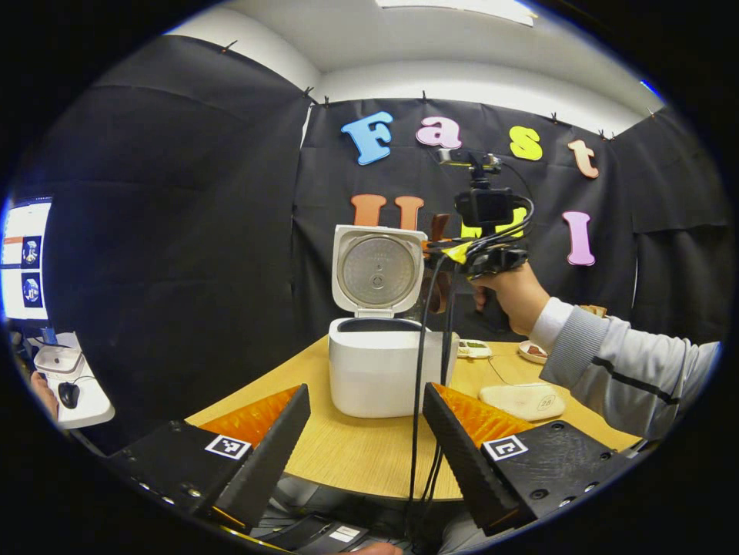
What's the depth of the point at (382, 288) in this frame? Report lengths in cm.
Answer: 59.4 centimeters
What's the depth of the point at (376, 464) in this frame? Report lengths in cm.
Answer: 25.5 centimeters
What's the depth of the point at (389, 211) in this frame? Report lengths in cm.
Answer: 104.6 centimeters
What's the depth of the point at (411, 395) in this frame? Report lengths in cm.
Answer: 36.9 centimeters
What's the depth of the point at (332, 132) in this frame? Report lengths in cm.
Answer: 109.5 centimeters
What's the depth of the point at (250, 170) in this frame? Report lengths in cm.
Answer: 85.1 centimeters
